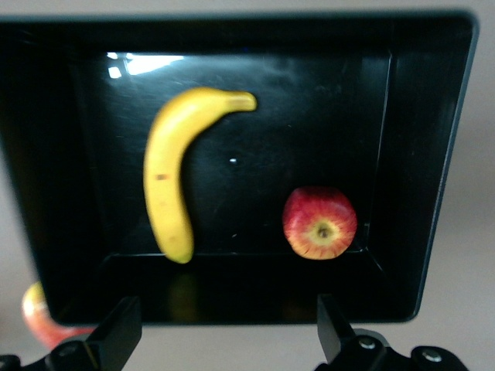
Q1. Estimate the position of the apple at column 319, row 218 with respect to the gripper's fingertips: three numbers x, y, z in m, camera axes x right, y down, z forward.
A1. (0.072, -0.036, 0.103)

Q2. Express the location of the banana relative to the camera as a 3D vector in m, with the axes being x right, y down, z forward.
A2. (-0.046, -0.070, 0.262)

